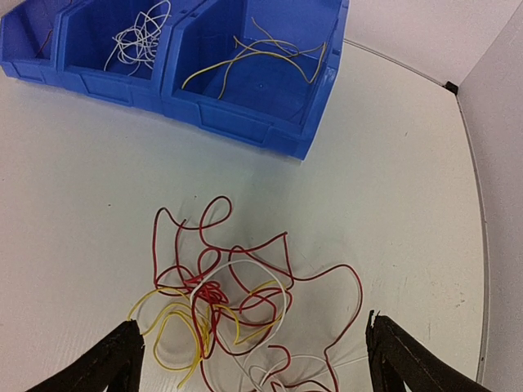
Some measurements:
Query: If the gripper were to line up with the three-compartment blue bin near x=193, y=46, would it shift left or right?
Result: Left.
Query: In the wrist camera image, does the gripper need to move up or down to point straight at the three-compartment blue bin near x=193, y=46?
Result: Up.
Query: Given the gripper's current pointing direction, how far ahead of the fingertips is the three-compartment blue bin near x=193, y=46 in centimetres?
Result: Around 23.0 centimetres.
